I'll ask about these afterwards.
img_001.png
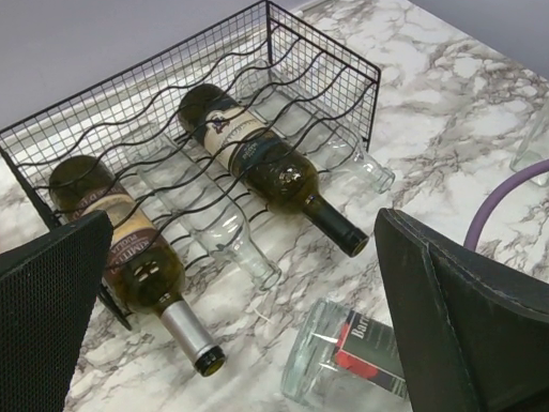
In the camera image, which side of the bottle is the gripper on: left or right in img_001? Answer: right
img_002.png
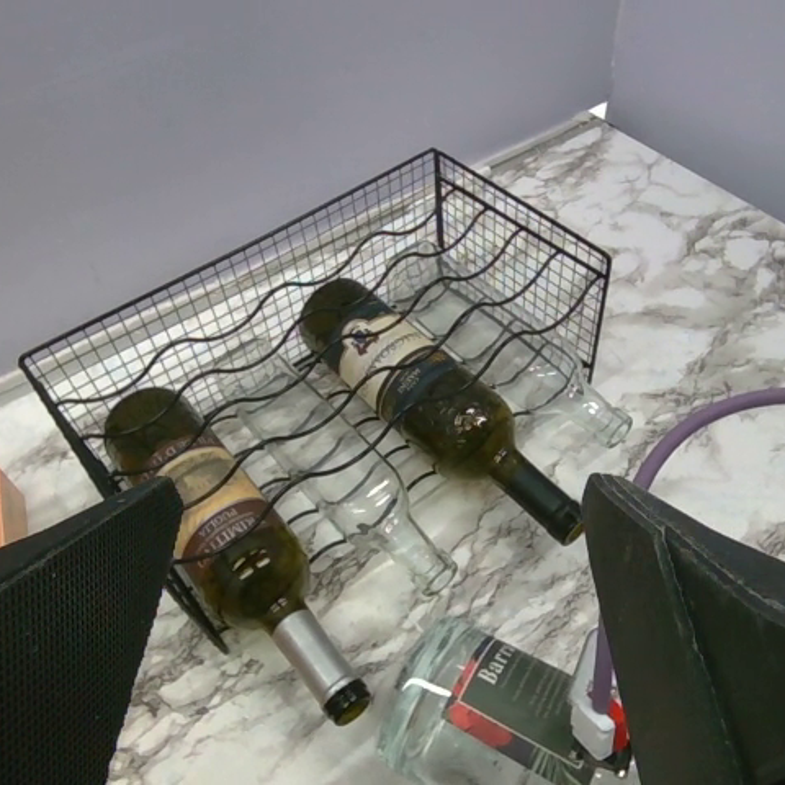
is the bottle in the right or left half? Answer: left
